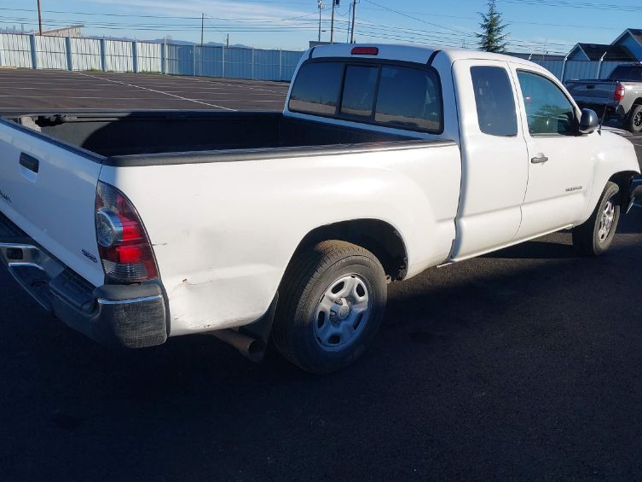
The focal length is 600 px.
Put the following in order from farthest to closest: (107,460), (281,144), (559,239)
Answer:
(559,239), (281,144), (107,460)

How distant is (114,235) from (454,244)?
93.4 inches

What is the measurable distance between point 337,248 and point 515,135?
1.89 m

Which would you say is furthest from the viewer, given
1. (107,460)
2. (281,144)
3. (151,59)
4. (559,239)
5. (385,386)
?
(151,59)

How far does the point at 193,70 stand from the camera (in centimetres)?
4557

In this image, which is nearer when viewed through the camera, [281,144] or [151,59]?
[281,144]

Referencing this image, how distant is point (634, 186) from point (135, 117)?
4850 millimetres

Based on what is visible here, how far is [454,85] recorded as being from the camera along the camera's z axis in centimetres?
403

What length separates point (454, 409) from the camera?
11.0ft

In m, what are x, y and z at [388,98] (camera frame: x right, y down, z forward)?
(0.50, -1.05, 4.46)

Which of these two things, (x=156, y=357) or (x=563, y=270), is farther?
(x=563, y=270)

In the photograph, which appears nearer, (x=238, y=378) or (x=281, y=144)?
(x=238, y=378)

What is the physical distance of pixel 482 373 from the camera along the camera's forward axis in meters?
3.75

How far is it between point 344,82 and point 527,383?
2.62 m

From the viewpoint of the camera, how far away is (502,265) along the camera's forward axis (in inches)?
225

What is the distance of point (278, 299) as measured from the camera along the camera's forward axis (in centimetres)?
327

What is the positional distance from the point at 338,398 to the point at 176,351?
1.12m

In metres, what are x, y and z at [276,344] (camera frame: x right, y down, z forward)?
(-0.25, 0.59, 3.47)

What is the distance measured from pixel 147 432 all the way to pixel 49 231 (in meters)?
1.17

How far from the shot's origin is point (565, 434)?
3.16 m

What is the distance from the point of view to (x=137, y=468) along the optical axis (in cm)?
277

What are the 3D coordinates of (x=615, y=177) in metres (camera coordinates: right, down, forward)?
(2.89, -0.63, 5.92)

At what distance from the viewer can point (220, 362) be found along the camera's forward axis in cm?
374
